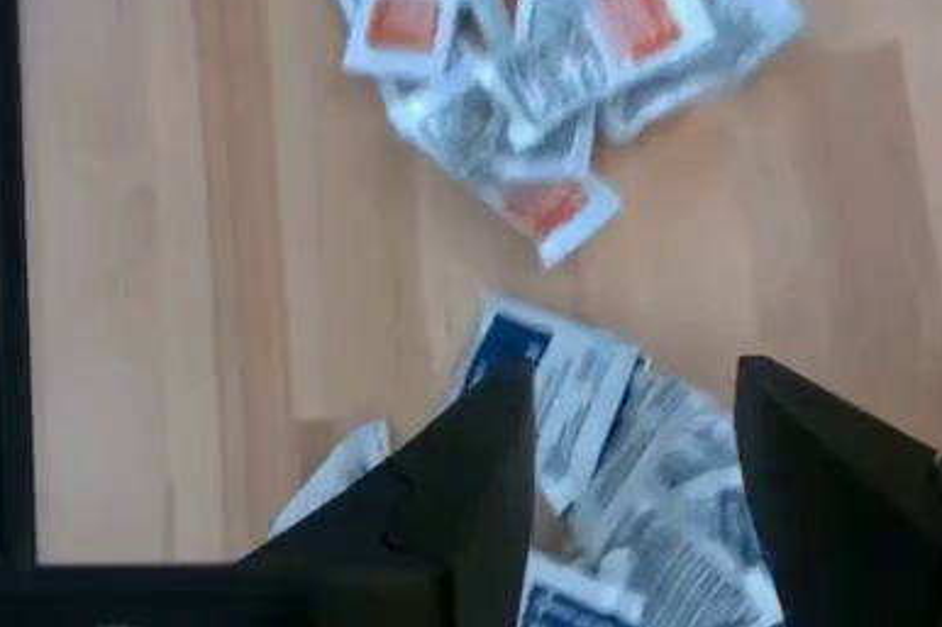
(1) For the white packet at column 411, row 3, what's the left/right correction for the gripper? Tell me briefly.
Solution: Around 58 mm to the left.
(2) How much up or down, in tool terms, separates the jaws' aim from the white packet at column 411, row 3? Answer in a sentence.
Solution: Jog 45 mm up.
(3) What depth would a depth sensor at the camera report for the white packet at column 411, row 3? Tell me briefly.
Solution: Looks like 224 mm.
